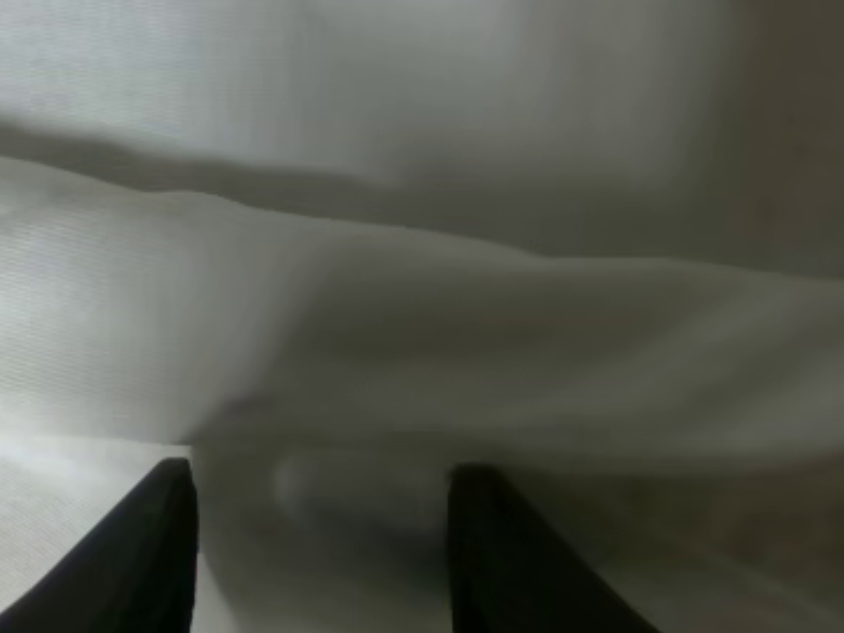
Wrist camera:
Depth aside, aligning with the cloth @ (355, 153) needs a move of 0 centimeters right and 4 centimeters up.
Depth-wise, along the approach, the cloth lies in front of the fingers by 2 centimeters.
